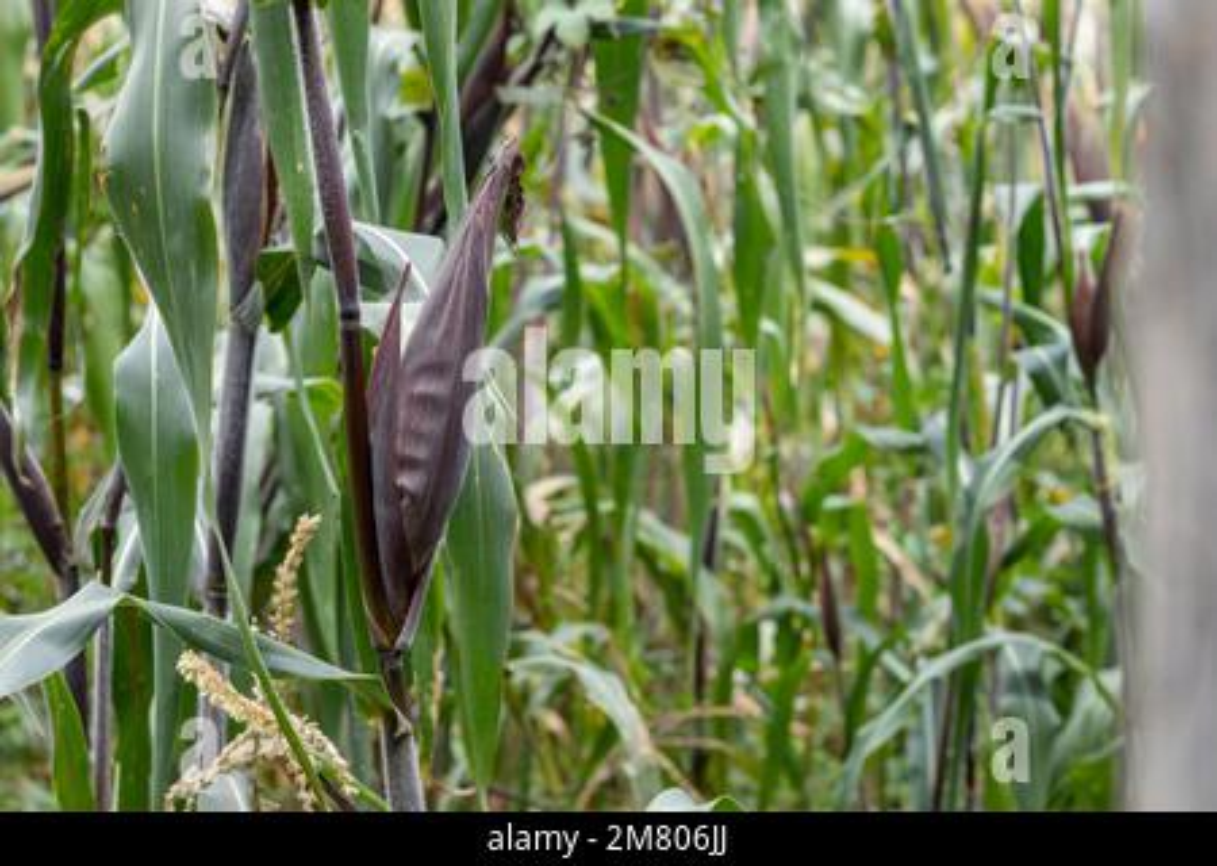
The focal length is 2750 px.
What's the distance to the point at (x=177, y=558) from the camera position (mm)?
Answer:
Depth: 1480 mm.
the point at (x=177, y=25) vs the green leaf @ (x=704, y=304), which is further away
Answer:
The green leaf @ (x=704, y=304) sits farther back.
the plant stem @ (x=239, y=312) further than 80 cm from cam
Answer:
yes
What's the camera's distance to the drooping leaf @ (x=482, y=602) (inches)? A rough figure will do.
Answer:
The camera is 58 in from the drooping leaf @ (x=482, y=602).
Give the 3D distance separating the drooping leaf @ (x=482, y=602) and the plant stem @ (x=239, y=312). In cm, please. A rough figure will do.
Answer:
25 cm
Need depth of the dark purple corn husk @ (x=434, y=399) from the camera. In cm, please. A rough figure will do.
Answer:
Estimated at 139 cm.
